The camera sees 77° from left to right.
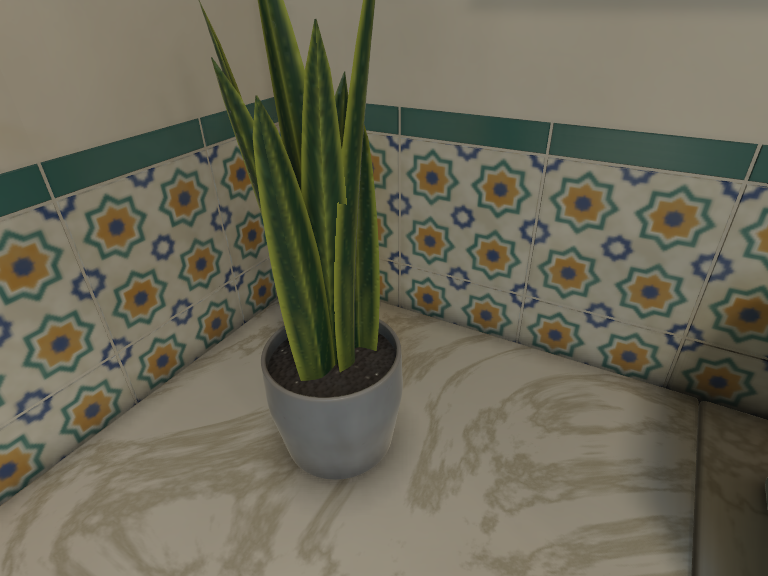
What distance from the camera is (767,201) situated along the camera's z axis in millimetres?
492

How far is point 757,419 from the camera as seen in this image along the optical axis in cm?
59.2

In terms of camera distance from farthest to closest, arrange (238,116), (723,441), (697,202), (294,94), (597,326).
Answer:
1. (597,326)
2. (723,441)
3. (697,202)
4. (294,94)
5. (238,116)

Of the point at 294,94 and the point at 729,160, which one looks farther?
the point at 729,160

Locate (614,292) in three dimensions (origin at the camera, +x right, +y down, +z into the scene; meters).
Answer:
(0.293, 0.006, 0.618)

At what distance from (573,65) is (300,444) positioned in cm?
49.2

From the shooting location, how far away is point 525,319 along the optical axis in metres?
0.704

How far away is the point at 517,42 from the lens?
539 millimetres

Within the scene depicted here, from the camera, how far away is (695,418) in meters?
0.596

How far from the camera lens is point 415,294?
787 millimetres

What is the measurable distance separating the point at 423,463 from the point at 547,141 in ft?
1.312

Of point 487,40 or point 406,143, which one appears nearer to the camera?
point 487,40

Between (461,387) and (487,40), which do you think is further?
(461,387)

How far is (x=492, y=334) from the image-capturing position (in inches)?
29.42

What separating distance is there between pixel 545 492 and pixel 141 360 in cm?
51.5

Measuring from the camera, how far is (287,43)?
0.371m

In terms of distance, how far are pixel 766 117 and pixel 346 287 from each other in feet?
1.413

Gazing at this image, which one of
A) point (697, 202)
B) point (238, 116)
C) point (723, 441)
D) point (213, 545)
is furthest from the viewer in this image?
point (723, 441)

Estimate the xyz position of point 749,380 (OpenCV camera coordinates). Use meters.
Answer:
(0.441, 0.112, 0.586)

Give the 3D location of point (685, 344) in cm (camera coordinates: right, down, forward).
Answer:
(37.5, 7.0, 60.4)

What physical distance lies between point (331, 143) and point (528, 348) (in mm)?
480

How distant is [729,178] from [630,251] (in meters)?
0.124

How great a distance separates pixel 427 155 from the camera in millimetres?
658
